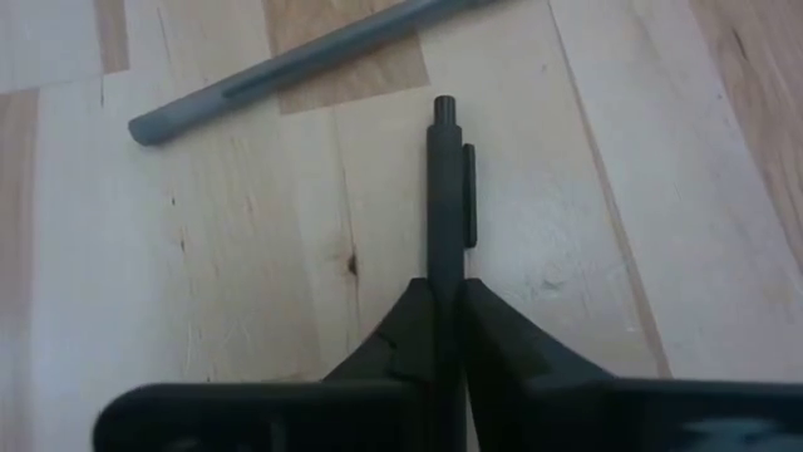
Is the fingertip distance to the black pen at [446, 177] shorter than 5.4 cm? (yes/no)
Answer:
Yes.
